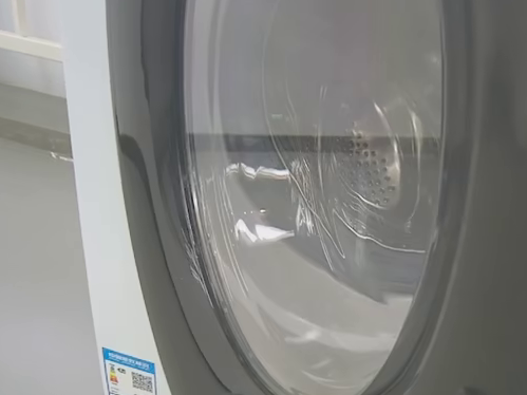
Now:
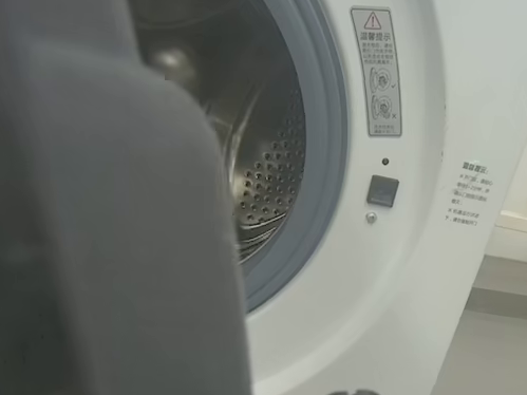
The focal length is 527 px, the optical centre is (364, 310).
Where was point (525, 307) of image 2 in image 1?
out of view
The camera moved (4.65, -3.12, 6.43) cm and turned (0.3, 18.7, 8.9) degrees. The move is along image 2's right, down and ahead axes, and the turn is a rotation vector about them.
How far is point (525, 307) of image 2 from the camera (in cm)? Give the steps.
Match in image 1: out of view, so can't triangulate
Depth by eye ≈ 136.7 cm
